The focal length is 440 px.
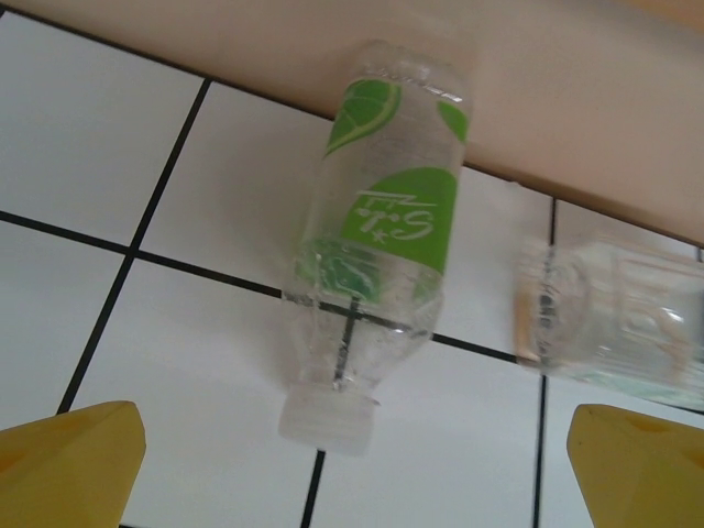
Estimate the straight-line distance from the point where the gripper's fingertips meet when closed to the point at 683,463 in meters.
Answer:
0.057

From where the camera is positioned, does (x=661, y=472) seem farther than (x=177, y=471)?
No

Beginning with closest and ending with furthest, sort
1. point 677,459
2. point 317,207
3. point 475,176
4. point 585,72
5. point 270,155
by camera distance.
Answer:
point 677,459 < point 317,207 < point 585,72 < point 270,155 < point 475,176

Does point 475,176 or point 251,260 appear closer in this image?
point 251,260

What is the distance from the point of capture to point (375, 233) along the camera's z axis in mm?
149

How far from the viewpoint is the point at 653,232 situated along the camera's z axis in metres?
0.255

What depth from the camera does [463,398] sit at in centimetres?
19.8

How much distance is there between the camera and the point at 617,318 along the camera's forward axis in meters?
0.184

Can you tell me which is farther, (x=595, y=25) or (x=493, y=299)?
(x=493, y=299)

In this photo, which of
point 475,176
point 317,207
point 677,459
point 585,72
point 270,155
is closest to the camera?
point 677,459

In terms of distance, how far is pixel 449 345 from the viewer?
20.4 centimetres

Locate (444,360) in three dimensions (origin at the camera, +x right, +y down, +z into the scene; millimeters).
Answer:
(44, 43, 202)

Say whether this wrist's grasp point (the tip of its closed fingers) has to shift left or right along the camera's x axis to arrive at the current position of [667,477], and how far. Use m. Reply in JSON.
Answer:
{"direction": "right", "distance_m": 0.047}

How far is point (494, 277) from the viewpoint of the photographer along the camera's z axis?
0.725ft

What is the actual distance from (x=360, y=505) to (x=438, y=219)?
0.387ft

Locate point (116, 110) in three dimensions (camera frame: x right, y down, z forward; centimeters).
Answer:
(-11.0, -7.4, 20.3)

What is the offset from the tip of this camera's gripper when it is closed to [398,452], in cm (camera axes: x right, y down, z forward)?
(1.9, 4.5, 9.0)

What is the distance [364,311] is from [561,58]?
0.433ft

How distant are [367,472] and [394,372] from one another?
4.3 centimetres

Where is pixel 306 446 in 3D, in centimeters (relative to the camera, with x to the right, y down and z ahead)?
(-1.8, 7.3, 17.6)

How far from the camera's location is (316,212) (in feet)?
0.516

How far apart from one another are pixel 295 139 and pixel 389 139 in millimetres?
74

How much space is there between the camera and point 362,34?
7.25 inches

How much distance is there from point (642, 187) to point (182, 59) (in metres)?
0.251

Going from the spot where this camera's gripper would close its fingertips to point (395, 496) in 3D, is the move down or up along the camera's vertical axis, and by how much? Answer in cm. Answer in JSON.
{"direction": "down", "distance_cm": 6.1}

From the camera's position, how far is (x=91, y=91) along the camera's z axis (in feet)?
0.668
